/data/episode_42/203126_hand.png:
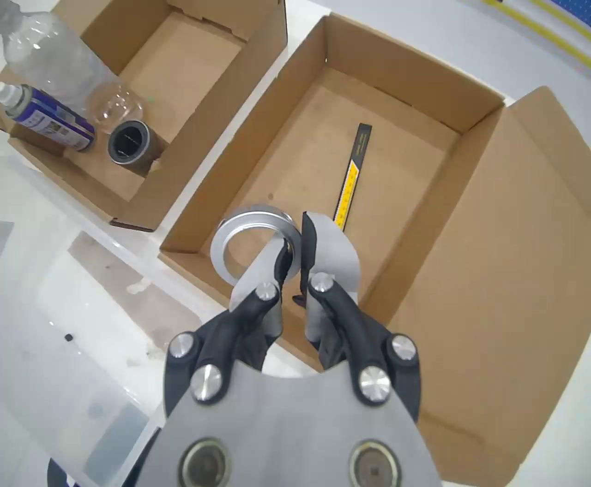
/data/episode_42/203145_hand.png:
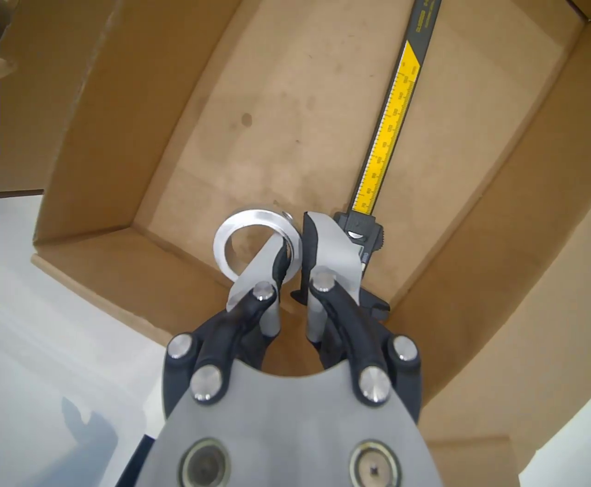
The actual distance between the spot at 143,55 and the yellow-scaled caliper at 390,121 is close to 14 centimeters.
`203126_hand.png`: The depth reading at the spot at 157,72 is 30 centimeters.
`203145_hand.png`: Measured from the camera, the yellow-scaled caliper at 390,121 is 13 centimeters away.
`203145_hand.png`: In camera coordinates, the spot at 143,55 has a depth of 10 centimeters.
